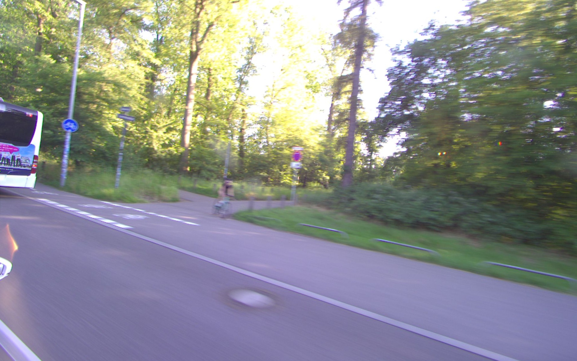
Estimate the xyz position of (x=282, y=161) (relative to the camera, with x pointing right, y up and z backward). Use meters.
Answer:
(-0.78, 2.71, -30.65)

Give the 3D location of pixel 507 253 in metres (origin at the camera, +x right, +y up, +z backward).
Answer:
(7.77, -2.22, -10.57)

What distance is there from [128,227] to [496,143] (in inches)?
522

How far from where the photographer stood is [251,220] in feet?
38.2

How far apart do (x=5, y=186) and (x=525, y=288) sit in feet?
45.8

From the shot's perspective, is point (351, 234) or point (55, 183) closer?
point (351, 234)

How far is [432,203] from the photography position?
13.1 metres

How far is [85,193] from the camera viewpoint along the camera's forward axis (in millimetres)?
13097

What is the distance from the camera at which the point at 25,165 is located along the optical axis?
893 centimetres

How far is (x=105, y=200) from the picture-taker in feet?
41.2

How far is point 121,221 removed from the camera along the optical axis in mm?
8373

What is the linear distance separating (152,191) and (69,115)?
6.10 m

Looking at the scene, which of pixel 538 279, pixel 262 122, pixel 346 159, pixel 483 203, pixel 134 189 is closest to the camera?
pixel 538 279

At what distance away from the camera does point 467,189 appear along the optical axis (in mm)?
12399

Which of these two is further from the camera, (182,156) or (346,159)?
(182,156)

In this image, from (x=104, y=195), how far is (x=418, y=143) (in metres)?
15.2

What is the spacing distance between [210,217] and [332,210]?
21.7 feet

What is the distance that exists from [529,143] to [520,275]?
679 centimetres

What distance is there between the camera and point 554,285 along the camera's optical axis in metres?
7.05

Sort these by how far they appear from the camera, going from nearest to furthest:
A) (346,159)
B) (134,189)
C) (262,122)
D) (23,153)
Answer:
(23,153) → (134,189) → (346,159) → (262,122)

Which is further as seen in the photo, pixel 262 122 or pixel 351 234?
pixel 262 122

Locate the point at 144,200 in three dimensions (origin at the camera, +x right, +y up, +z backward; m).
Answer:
(-7.00, -0.57, -14.31)

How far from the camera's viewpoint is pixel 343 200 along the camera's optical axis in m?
15.8
